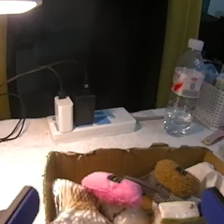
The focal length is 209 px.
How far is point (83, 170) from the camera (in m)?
0.302
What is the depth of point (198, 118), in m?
0.572
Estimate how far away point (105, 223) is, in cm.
22.5
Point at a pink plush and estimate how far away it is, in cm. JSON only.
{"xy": [113, 187], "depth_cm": 23.1}
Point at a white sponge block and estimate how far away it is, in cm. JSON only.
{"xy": [178, 211], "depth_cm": 22.1}
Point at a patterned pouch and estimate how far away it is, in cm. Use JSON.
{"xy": [72, 198], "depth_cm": 22.8}
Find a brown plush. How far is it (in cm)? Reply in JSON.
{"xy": [176, 178], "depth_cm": 26.0}
